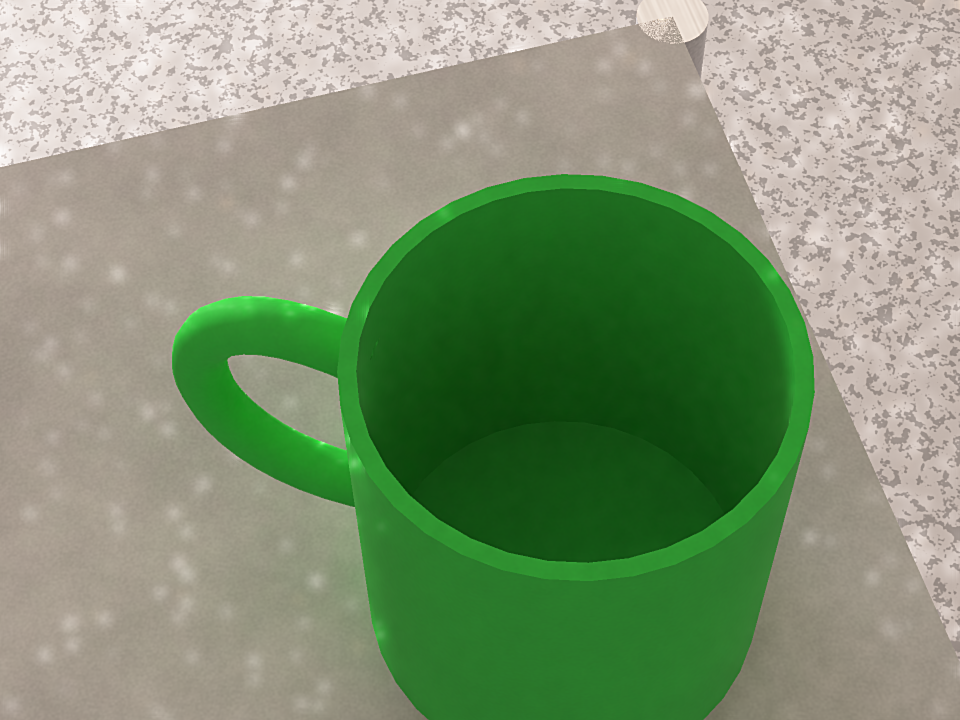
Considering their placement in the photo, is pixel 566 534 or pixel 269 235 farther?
pixel 269 235

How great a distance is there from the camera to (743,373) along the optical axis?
33.6 cm

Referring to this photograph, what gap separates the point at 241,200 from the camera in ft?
1.389

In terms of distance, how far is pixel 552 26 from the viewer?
4.266 ft

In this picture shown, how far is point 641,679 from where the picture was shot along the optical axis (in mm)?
321

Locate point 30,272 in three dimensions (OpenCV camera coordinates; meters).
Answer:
(-0.097, -0.019, 0.414)

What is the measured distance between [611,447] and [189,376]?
3.58 inches

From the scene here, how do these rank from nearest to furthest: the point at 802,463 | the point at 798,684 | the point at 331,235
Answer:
the point at 798,684 → the point at 802,463 → the point at 331,235

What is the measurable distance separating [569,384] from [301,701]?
0.080 m

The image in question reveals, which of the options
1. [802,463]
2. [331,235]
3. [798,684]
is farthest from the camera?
[331,235]

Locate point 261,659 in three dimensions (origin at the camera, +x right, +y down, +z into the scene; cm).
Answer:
(-4.2, 5.7, 36.6)

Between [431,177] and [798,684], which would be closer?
[798,684]

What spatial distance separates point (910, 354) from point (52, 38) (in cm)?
60.5

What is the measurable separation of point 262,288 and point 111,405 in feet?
0.135

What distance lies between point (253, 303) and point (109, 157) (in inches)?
4.78

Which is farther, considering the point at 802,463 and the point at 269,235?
the point at 269,235

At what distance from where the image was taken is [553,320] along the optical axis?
356 mm

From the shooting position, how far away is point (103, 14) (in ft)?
4.302

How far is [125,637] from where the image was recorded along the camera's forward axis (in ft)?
1.210

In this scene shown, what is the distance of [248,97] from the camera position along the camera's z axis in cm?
127.1

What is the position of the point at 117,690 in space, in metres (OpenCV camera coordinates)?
(-0.068, 0.062, 0.363)

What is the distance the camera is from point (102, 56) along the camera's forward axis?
129.1 cm
